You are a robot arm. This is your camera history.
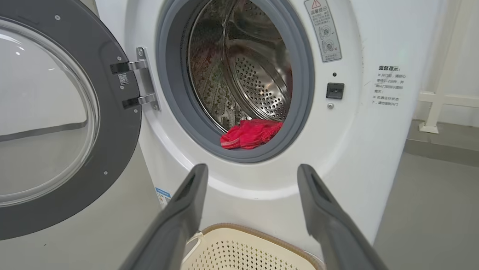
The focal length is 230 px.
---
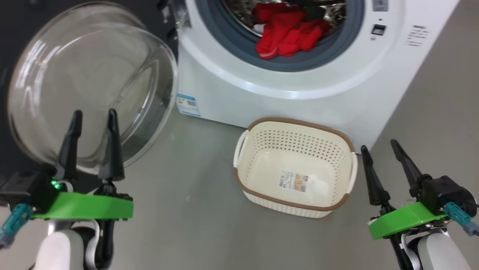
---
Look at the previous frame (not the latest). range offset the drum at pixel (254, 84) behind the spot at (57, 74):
16.4 inches
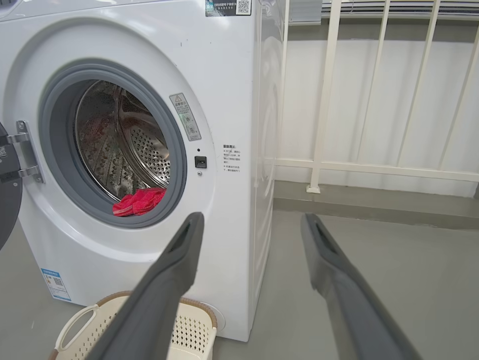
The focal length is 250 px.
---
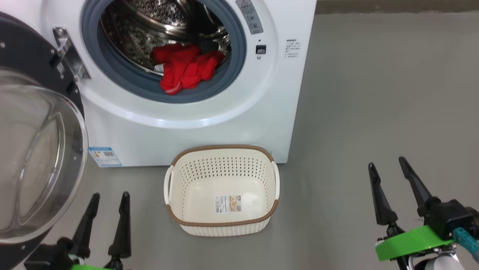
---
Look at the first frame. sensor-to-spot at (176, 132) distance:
22.0 inches
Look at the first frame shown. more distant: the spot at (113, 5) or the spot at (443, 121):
the spot at (443, 121)
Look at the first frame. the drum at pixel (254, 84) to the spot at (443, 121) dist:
40.3 inches
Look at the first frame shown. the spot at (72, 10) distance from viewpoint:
15.7 inches
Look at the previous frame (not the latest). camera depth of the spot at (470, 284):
30.3 inches
